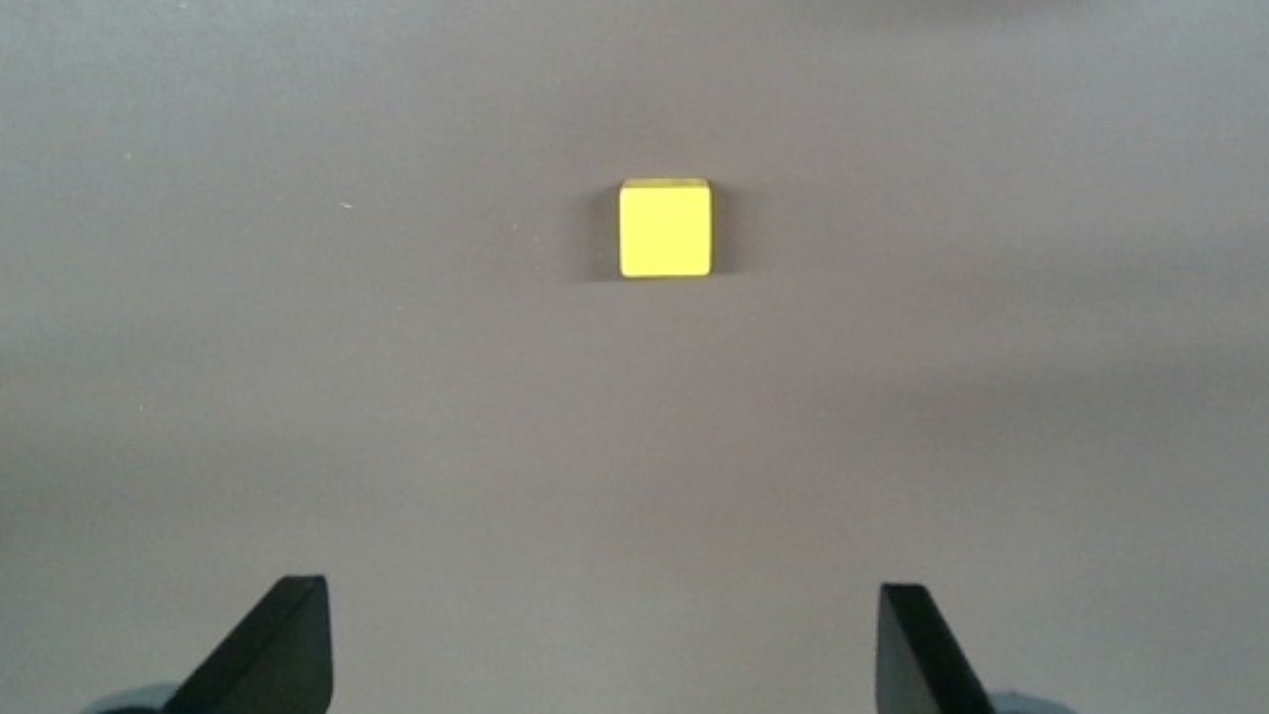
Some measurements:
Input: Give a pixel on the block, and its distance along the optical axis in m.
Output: x=669, y=227, 0.515m
